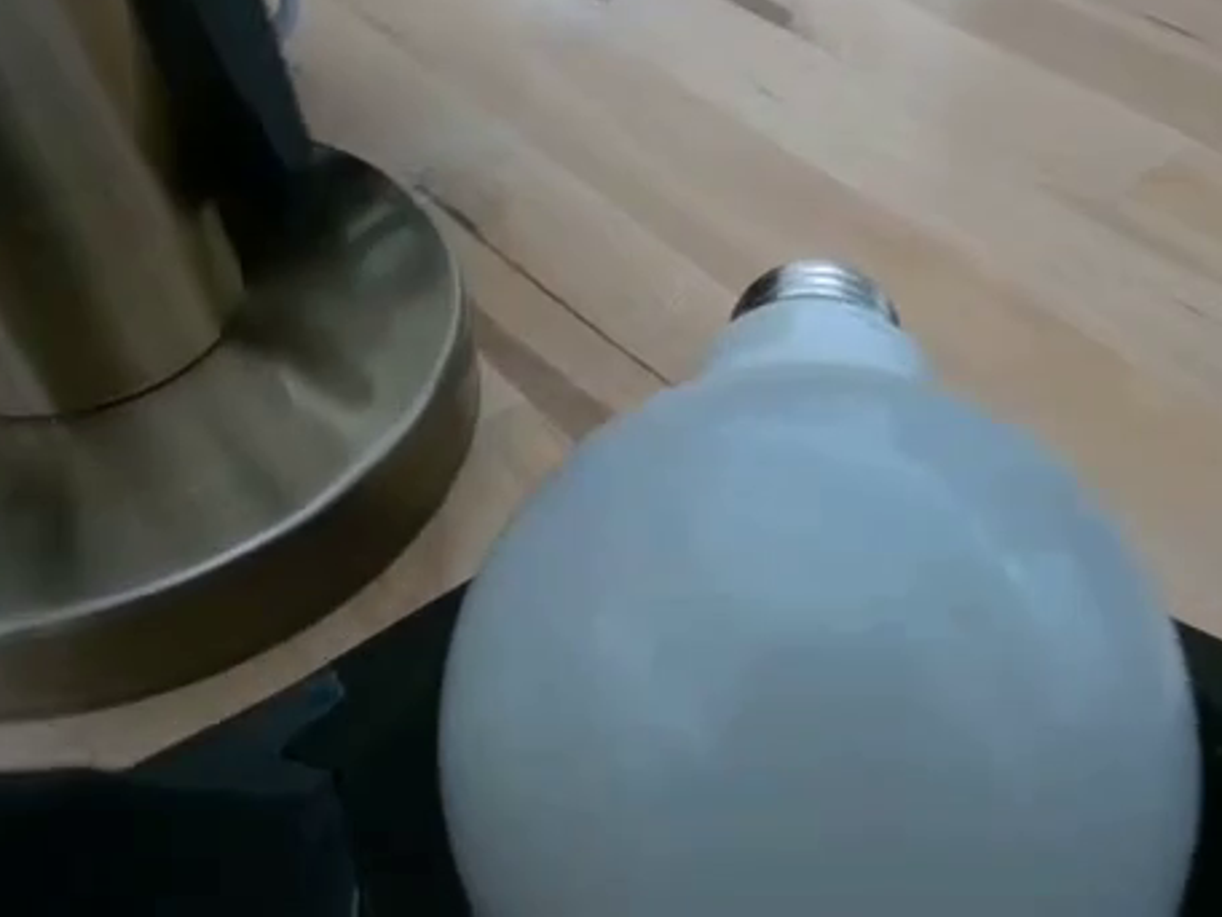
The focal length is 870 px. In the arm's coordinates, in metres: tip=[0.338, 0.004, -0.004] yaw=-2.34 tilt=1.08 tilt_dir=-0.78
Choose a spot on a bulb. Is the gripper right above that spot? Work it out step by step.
Bulb: pixel (818, 701)
Where the gripper would land: (784, 588)
Gap right in the image ≈ -0.004 m
Gap up in the image ≈ -0.033 m
Image right, in the arm's axes = (cos(yaw), sin(yaw)) = (cos(-2.34), sin(-2.34)) = (-0.696, -0.718)
Image up, in the arm's axes = (-sin(yaw), cos(yaw)) = (0.718, -0.696)
Move = gap right * image right + gap up * image up = -0.004 * (-0.696, -0.718) + (-0.033) * (0.718, -0.696) = (-0.021, 0.026) m
Goal = tip + move = (0.338, 0.004) + (-0.021, 0.026) = (0.317, 0.030) m
Distance to move = sqrt((-0.021)^2 + 0.026^2) = 0.033 m
Lined up (within 0.02 m)? 0.033 >= 0.02, so no
